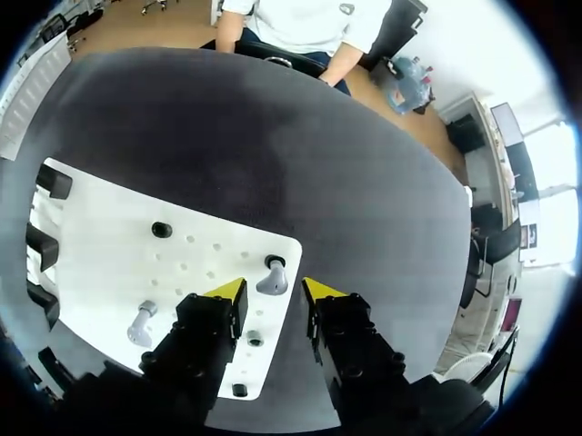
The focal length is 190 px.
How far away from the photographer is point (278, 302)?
13.1cm

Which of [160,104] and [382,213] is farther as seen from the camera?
[382,213]

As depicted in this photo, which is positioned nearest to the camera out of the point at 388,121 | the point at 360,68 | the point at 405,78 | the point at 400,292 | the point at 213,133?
the point at 213,133

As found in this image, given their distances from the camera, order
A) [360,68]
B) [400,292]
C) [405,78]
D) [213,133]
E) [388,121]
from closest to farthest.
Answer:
[213,133], [400,292], [388,121], [405,78], [360,68]

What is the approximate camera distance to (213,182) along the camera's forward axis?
137 millimetres

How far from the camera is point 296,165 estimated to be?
0.515 ft

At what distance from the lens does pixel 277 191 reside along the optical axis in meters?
0.149

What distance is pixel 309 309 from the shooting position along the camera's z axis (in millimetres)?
90

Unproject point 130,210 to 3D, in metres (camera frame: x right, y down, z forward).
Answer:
(-0.111, -0.001, 0.111)

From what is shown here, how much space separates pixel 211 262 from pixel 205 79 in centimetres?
17.1

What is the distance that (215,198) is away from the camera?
136 millimetres

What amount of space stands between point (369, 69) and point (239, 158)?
1996 millimetres

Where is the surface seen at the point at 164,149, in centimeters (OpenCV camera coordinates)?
(-9.4, -5.1, 13.0)

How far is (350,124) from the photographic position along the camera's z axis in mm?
182

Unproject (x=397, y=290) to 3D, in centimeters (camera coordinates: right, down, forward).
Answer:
(12.9, 8.6, 17.0)

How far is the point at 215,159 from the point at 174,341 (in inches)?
4.95

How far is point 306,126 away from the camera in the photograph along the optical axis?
166mm

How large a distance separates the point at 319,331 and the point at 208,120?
6.63 inches

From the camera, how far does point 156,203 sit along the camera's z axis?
0.387 feet

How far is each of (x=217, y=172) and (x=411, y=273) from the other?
0.751 ft

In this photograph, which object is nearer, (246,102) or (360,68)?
(246,102)

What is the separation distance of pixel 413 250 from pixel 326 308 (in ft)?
0.553

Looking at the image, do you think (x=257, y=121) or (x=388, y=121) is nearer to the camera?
(x=257, y=121)
